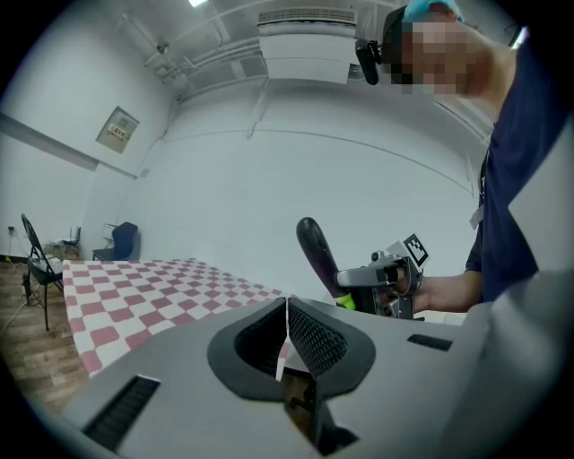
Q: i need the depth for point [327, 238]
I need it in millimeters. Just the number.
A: 967
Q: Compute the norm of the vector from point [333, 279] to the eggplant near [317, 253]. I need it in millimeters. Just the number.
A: 46
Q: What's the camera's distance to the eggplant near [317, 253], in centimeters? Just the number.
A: 19.4
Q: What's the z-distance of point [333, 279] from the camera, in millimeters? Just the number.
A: 187
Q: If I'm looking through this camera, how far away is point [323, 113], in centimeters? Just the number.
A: 110.3
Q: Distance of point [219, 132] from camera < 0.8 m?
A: No
